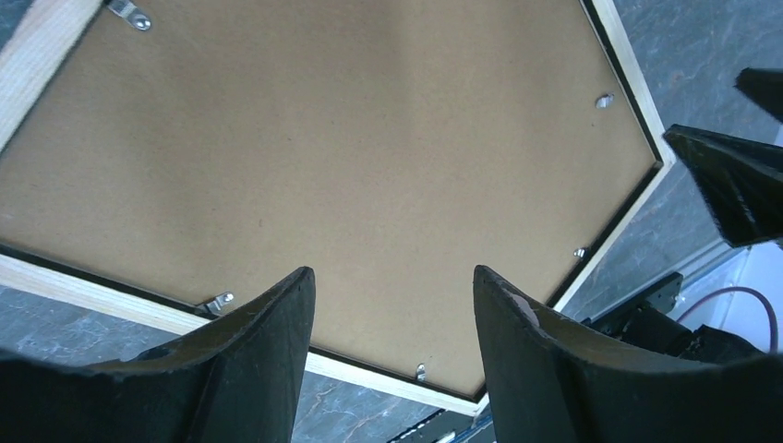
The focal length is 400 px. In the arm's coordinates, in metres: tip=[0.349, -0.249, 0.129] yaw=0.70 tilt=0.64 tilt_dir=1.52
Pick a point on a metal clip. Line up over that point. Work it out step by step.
Metal clip: pixel (137, 17)
Going straight down, the gripper lands at: (306, 183)
Gap right in the picture ~ -0.069 m
Gap up in the picture ~ 0.090 m
Picture right, in the arm's axes = (cos(yaw), sin(yaw)) = (cos(0.70), sin(0.70)) = (0.765, 0.644)
Picture up, in the arm's axes = (-sin(yaw), cos(yaw)) = (-0.644, 0.765)
Move = gap right * picture right + gap up * picture up = -0.069 * (0.765, 0.644) + 0.090 * (-0.644, 0.765) = (-0.111, 0.024) m
Target = tip + move = (0.349, -0.249) + (-0.111, 0.024) = (0.238, -0.225) m
Length of the move = sqrt((-0.111)**2 + 0.024**2) = 0.114 m
Already lined up (within 0.02 m)? 0.114 >= 0.02, so no
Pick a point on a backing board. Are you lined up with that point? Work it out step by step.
Backing board: pixel (370, 140)
Going straight down, the gripper lands at: (306, 183)
Gap right in the picture ~ 0.043 m
Gap up in the picture ~ 0.021 m
Picture right, in the arm's axes = (cos(yaw), sin(yaw)) = (cos(0.70), sin(0.70)) = (0.765, 0.644)
Picture up, in the arm's axes = (-sin(yaw), cos(yaw)) = (-0.644, 0.765)
Move = gap right * picture right + gap up * picture up = 0.043 * (0.765, 0.644) + 0.021 * (-0.644, 0.765) = (0.019, 0.044) m
Target = tip + move = (0.349, -0.249) + (0.019, 0.044) = (0.368, -0.205) m
Length of the move = sqrt(0.019**2 + 0.044**2) = 0.048 m
Lined up (within 0.02 m)? 0.048 >= 0.02, so no
